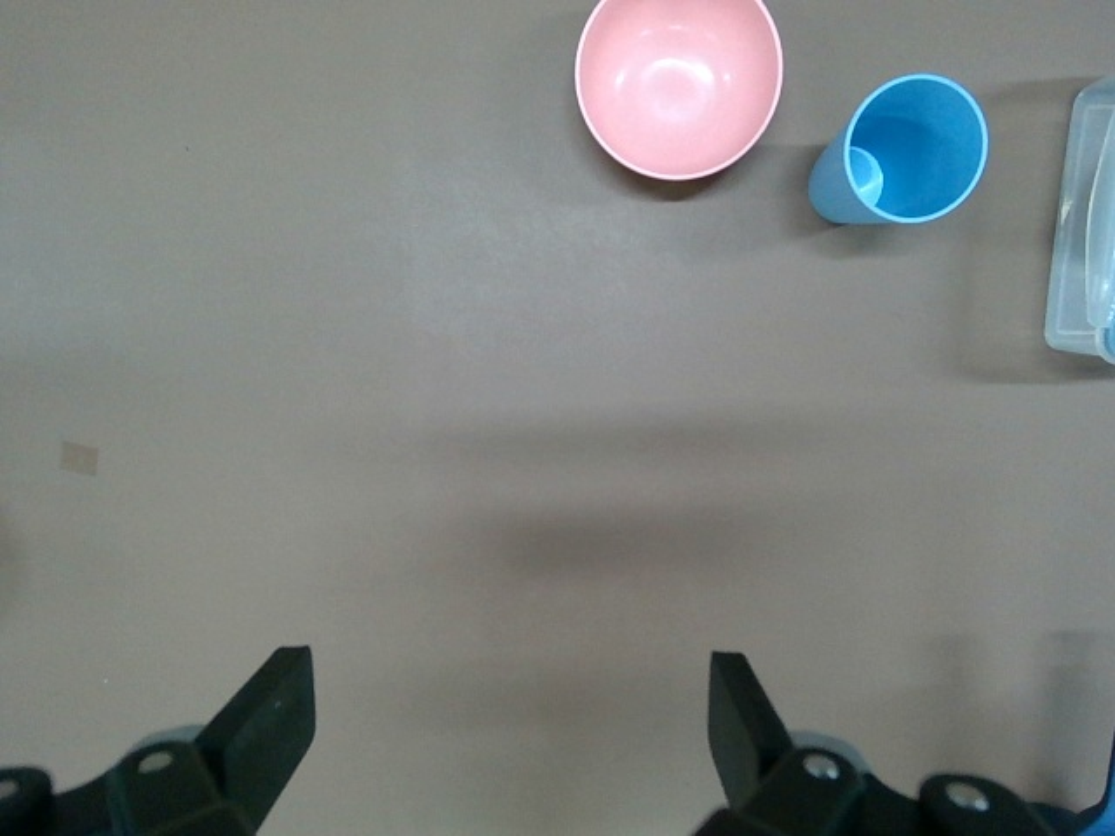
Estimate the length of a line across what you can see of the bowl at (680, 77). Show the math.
True span: about 13.3 cm
Edges: (577, 89), (779, 89)
Span in the image = 779 - 577 = 202 px
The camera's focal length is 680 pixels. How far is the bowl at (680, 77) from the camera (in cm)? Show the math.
Depth = focal length * true span / span in the image = 680 * 13.3 / 202 = 44.8 cm
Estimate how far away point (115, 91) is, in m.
0.498
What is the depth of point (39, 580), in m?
0.557
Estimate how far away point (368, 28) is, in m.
0.487
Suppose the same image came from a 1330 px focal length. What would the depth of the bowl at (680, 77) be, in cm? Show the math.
Depth = focal length * true span / span in the image = 1330 * 13.3 / 202 = 87.6 cm
